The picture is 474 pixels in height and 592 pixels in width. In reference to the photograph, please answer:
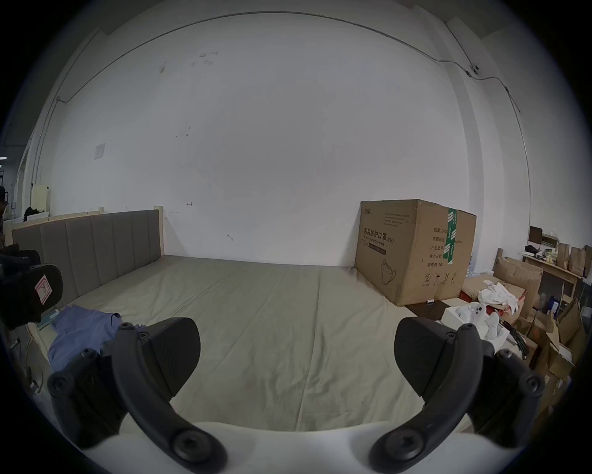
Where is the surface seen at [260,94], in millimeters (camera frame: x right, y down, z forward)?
(-268, -1070, 1009)

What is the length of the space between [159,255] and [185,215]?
0.378 metres

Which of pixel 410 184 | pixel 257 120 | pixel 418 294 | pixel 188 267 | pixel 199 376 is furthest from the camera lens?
pixel 410 184

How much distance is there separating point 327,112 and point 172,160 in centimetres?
122.3

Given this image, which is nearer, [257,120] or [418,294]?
[418,294]

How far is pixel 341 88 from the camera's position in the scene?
1028mm

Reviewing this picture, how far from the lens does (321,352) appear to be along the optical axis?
1.403ft

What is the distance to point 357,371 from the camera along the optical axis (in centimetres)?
35.0

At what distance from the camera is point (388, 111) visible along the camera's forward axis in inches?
42.13

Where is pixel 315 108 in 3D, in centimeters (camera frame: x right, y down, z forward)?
(14.4, -94.7, 105.6)

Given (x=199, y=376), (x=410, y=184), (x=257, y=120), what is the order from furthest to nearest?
(x=410, y=184) > (x=257, y=120) > (x=199, y=376)

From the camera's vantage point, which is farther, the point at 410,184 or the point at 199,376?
the point at 410,184

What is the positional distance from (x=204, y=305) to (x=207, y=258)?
65.1 centimetres

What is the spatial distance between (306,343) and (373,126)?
1.447 m

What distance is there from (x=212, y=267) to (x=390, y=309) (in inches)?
39.63

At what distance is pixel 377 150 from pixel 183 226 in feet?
5.141

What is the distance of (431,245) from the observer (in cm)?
64.7

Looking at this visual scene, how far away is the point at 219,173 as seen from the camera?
109.8 centimetres

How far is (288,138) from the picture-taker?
108.9 cm

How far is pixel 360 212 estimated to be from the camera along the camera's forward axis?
121.5 centimetres

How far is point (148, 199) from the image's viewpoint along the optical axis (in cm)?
107.2

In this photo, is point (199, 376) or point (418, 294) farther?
point (418, 294)

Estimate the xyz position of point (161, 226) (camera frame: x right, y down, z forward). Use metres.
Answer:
(-1.042, -0.085, 1.094)
